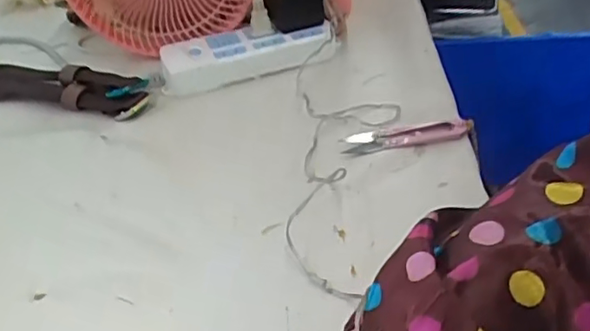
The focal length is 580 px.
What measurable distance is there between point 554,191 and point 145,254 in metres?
0.267

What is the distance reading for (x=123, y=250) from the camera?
41.4 cm

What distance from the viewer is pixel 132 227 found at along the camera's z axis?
436mm

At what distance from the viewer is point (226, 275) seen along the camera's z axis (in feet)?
1.279

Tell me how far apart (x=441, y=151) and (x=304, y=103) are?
0.155 meters

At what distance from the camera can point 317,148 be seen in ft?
1.626

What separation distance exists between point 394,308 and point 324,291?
111 mm

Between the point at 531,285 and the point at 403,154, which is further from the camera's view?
the point at 403,154

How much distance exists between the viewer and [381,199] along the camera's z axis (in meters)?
0.438

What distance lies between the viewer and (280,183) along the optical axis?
1.527 ft

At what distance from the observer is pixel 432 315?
0.242 m

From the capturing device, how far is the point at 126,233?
0.432 metres

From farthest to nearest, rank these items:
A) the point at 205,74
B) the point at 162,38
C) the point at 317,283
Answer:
the point at 162,38 → the point at 205,74 → the point at 317,283

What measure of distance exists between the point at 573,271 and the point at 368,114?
277 mm

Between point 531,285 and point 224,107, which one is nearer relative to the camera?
point 531,285

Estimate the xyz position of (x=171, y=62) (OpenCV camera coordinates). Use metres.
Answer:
(-0.129, -0.107, 0.608)

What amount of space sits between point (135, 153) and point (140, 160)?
0.012 meters

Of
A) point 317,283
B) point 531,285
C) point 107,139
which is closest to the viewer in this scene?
point 531,285

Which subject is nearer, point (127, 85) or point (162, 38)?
point (127, 85)

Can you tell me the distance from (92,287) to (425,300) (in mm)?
237

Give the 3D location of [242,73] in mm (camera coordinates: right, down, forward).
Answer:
(-55, -97, 616)

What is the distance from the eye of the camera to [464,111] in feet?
4.533

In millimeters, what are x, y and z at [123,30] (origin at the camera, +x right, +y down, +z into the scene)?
(-193, -152, 659)
